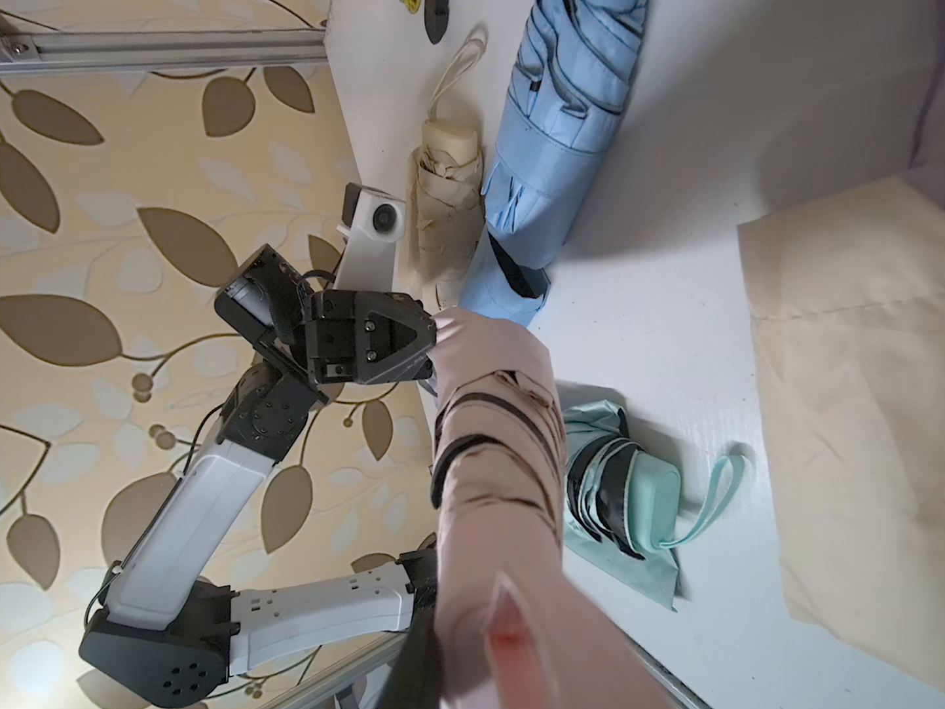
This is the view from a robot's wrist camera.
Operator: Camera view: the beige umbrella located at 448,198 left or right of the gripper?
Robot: Left, judging by the image.
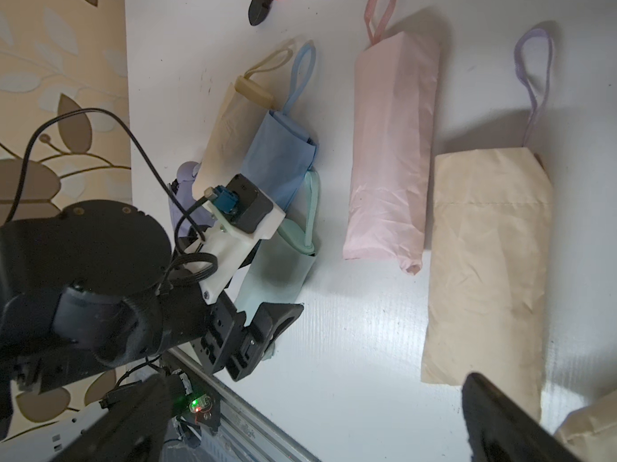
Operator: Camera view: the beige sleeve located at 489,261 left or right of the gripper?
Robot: Right, judging by the image.
